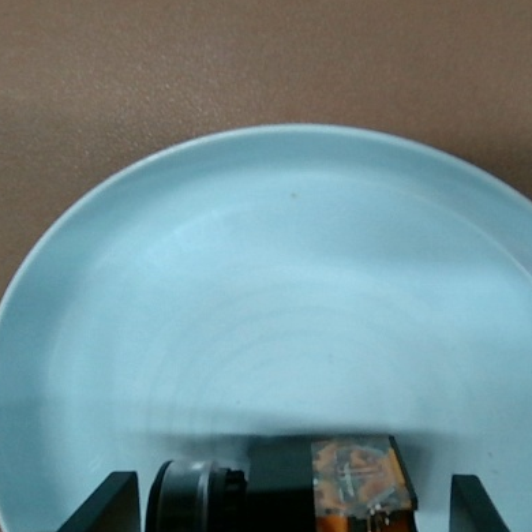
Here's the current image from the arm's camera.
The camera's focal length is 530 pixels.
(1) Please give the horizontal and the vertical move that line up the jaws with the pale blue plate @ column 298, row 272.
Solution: right 0.2 centimeters; up 7.2 centimeters
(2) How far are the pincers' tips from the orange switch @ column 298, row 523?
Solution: 3.8 centimeters
